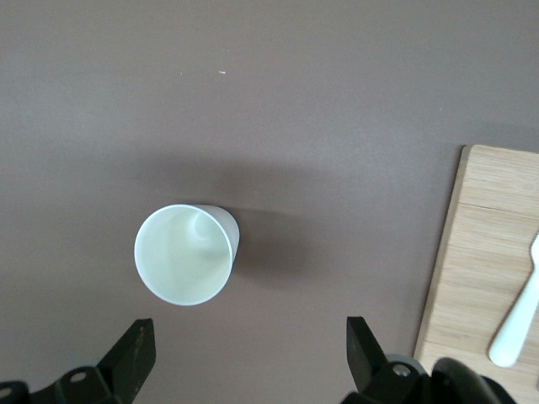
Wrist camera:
Facing the lens head-on, would the cutting board seen at (483, 267) be off to your right or left?
Answer:
Left.
Could the gripper sweep through the whole right half of the photo and hit the cup seen at (186, 243)?
Answer:
No.
Does hugging the left side of the frame give less or more clearance from the cup seen at (186, 243) than hugging the right side?
Answer:
Less.
